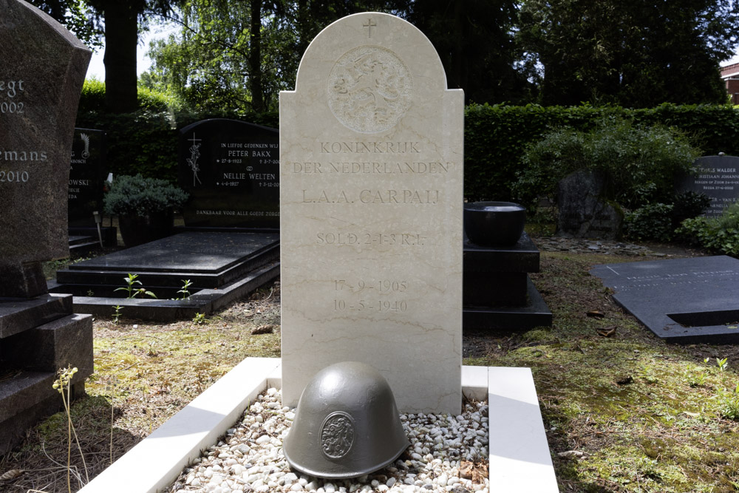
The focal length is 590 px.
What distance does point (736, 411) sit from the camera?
3432mm

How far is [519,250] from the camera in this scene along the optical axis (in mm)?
5801

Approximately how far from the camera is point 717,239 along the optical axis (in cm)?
963

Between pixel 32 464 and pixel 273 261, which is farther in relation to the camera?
pixel 273 261

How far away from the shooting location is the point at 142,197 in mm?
10094

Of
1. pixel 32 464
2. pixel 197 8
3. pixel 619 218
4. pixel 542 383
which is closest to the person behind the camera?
pixel 32 464

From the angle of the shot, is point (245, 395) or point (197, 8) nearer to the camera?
point (245, 395)

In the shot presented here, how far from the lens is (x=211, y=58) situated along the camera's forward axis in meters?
22.6

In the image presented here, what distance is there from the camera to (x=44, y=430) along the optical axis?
11.3 ft

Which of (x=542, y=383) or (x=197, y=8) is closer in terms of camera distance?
(x=542, y=383)

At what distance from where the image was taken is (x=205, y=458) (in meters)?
2.87

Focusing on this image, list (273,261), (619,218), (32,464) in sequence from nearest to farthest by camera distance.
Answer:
(32,464) → (273,261) → (619,218)

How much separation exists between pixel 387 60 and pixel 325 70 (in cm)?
36

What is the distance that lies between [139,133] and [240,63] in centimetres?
1097

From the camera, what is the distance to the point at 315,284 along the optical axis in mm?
3559

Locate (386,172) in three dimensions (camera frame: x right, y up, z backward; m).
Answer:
(0.10, 0.43, -3.41)

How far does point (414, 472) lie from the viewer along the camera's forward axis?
9.14 ft

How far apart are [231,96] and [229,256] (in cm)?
1570

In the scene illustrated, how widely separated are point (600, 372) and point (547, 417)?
92cm

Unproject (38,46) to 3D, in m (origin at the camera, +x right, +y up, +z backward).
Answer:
(-2.02, 1.22, -3.61)

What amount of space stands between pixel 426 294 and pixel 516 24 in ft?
69.5

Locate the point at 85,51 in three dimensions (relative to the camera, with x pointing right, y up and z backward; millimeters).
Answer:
(-1798, 1234, -3744)

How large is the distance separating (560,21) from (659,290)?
17.9 meters
